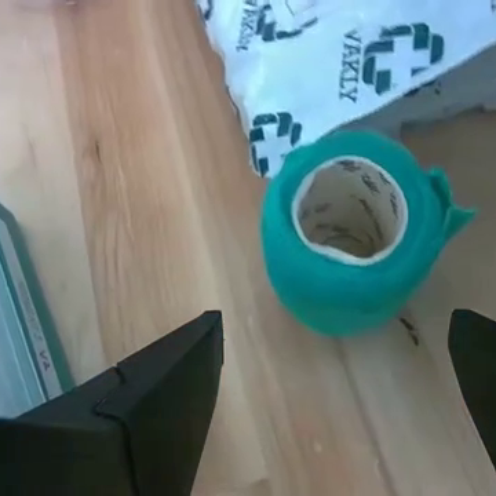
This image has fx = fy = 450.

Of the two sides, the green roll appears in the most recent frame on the right.
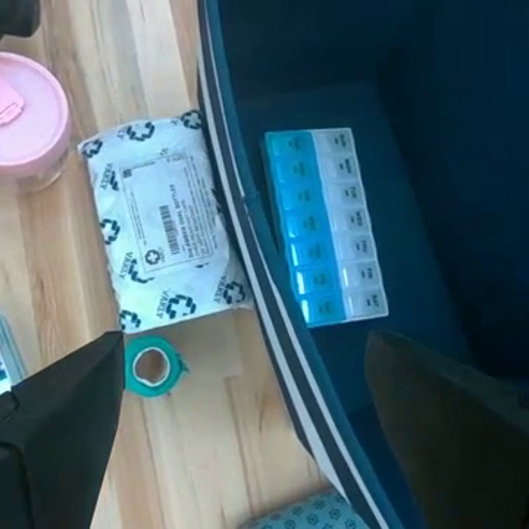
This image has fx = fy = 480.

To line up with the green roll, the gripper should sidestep left.
